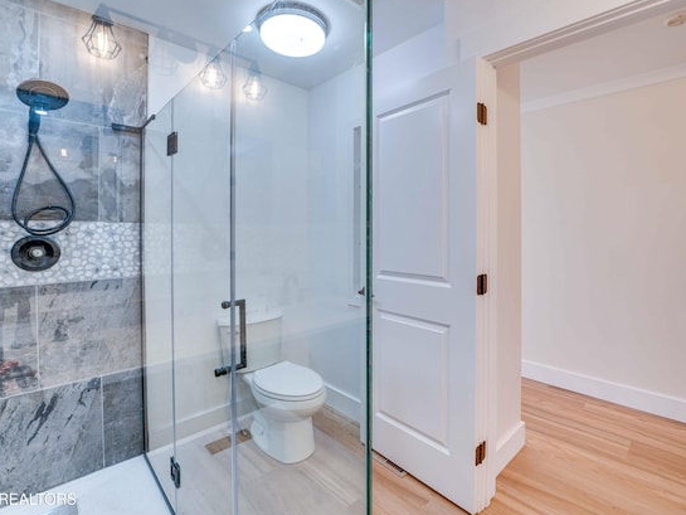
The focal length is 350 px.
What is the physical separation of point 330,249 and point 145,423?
1.48m

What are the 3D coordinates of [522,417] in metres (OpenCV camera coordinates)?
(1.22, 1.08, 2.26)

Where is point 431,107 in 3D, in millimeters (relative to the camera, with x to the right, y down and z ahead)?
(420, -707, 1602)

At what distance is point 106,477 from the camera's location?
1804 millimetres

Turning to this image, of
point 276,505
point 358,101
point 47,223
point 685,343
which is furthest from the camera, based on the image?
point 685,343

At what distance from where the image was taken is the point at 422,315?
1.67m

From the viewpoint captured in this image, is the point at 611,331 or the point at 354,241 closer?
the point at 354,241

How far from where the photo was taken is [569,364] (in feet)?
8.54

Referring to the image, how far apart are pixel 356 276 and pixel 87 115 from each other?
1567 millimetres

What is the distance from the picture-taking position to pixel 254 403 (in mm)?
1533

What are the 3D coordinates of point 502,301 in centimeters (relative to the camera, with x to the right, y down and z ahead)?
(82, 22, 172)

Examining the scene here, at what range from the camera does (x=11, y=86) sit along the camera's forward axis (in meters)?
1.59

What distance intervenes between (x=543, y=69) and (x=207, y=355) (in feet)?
8.79

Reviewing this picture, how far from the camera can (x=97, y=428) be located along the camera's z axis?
5.99ft

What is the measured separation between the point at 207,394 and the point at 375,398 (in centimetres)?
89

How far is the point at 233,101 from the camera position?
1535 mm

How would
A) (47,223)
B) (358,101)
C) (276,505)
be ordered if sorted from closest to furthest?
(358,101) → (276,505) → (47,223)

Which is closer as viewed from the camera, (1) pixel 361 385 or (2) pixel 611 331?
(1) pixel 361 385

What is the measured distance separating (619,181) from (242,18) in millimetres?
2630

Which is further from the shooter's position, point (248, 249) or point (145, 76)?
point (145, 76)

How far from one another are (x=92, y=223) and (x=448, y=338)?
1816 mm

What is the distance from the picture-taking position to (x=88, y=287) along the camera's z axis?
1.80m

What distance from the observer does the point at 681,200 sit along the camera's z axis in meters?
2.10
